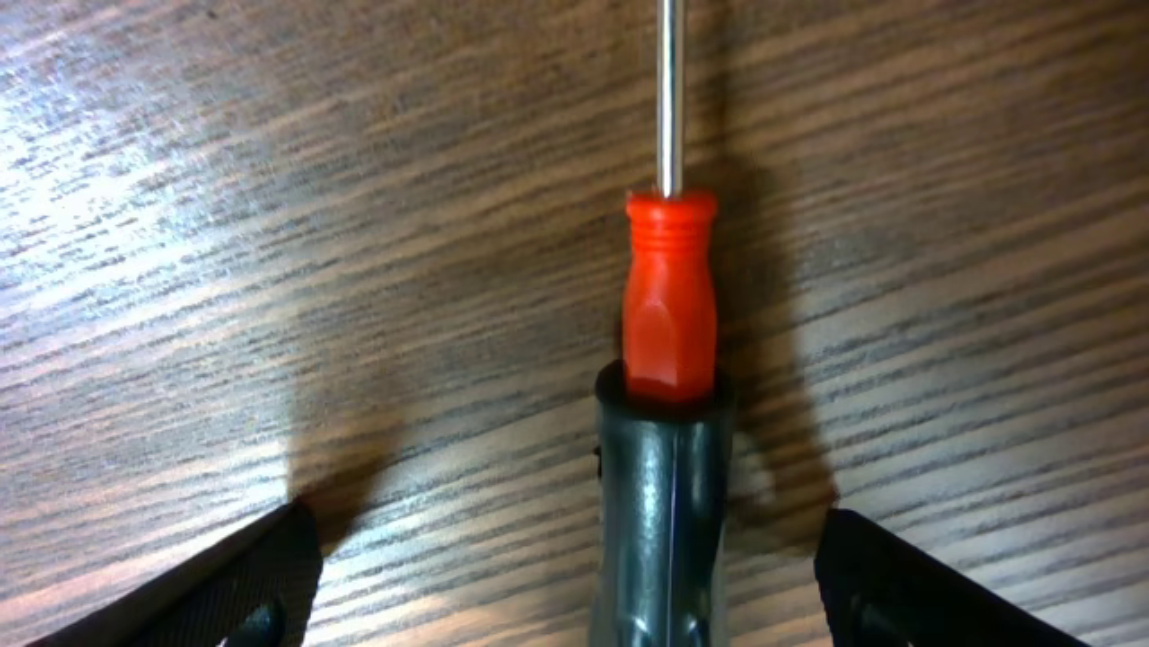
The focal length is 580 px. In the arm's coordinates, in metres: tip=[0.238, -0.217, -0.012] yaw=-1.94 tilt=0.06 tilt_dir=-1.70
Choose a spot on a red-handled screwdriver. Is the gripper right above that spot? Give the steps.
Red-handled screwdriver: at (668, 302)
Spot straight below the gripper: (567, 531)
Offset right in the picture ≈ 0.011 m
Offset up in the picture ≈ 0.045 m
Picture right, in the arm's axes = (cos(yaw), sin(yaw)) = (cos(-1.94), sin(-1.94)) = (-0.361, -0.933)
Picture up, in the arm's axes = (-sin(yaw), cos(yaw)) = (0.933, -0.361)
Move = offset right × picture right + offset up × picture up = 0.011 × (-0.361, -0.933) + 0.045 × (0.933, -0.361) = (0.038, -0.027) m
Target = tip + move = (0.238, -0.217) + (0.038, -0.027) = (0.276, -0.244) m
Distance to move = √(0.038² + (-0.027)²) = 0.047 m
Lined up (within 0.02 m)? 0.047 ≥ 0.02, so no
